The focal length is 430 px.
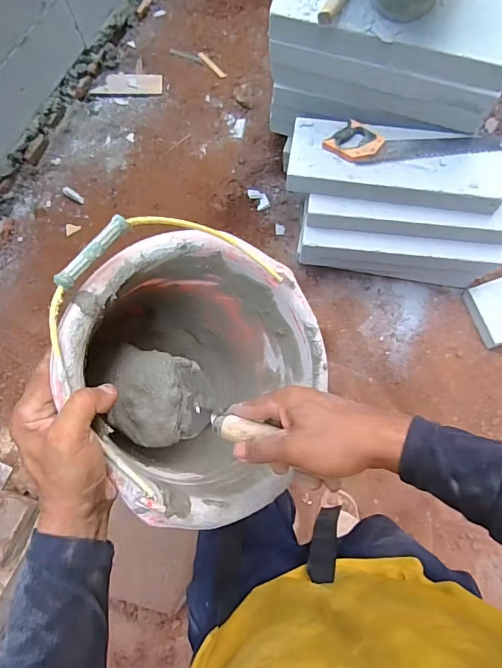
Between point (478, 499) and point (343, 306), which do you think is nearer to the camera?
point (478, 499)

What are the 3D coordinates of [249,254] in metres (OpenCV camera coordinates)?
(-0.001, -0.082, 0.450)

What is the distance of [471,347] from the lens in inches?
57.84

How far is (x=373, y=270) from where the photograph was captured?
1552 mm

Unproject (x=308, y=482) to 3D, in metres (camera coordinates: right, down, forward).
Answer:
(0.178, 0.460, 1.319)

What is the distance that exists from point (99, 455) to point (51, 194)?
4.745 ft

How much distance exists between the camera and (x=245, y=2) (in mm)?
1725

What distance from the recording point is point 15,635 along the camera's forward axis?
310mm

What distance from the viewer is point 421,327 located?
1489mm

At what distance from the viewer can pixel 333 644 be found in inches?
11.48

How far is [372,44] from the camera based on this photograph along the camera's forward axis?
42.48 inches

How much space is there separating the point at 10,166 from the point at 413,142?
1.310m

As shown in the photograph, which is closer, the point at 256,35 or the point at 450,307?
the point at 450,307

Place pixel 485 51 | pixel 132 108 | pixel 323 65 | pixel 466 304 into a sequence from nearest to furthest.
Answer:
1. pixel 485 51
2. pixel 323 65
3. pixel 466 304
4. pixel 132 108

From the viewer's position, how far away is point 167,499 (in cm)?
39.4

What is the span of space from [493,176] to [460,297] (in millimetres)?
439

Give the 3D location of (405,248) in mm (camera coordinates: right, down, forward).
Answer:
(479, -266, 1348)

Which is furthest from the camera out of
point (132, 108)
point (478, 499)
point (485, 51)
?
point (132, 108)

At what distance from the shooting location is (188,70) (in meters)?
1.694

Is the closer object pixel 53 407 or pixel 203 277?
pixel 53 407

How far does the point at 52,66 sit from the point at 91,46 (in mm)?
197

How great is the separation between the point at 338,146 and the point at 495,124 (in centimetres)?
80.4

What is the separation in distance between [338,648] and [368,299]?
1336mm
